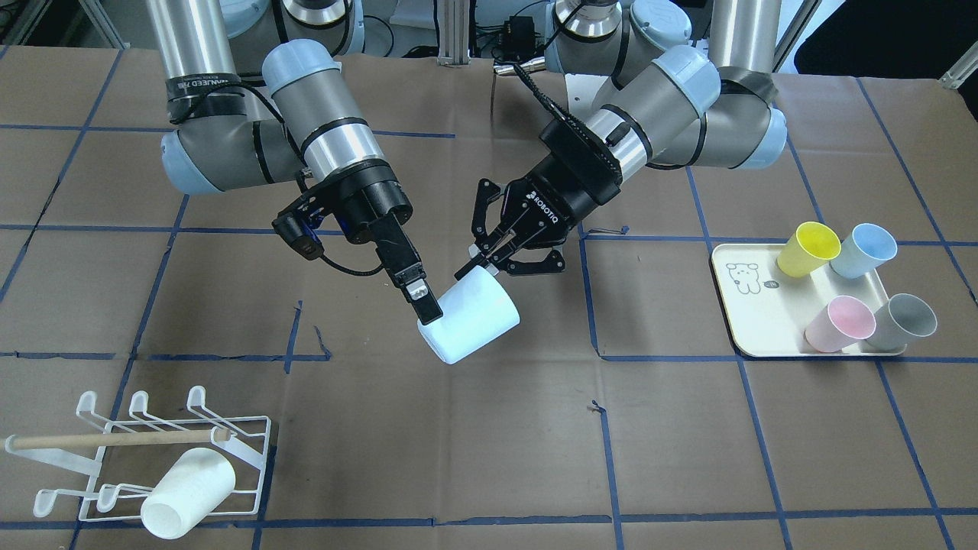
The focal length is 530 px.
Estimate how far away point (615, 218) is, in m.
1.008
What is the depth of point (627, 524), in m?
0.745
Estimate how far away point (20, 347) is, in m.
0.827
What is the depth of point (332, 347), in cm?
85.6
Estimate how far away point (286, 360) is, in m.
0.837
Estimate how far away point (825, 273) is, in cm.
95.8
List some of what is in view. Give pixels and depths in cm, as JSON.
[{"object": "aluminium frame post", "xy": [453, 15], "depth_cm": 109.1}]
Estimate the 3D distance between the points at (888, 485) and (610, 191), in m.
0.693
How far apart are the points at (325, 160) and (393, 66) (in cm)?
74.9
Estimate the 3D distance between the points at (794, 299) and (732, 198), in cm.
23.0
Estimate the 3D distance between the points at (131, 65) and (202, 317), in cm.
66.8
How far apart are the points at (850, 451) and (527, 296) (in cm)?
54.8
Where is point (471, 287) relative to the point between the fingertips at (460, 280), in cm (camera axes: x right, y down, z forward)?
1.3, 0.7, -2.8
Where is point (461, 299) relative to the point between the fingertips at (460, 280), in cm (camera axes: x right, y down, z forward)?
0.3, 1.9, -3.3
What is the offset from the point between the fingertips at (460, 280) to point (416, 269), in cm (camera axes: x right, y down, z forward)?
-3.5, -1.0, -8.1
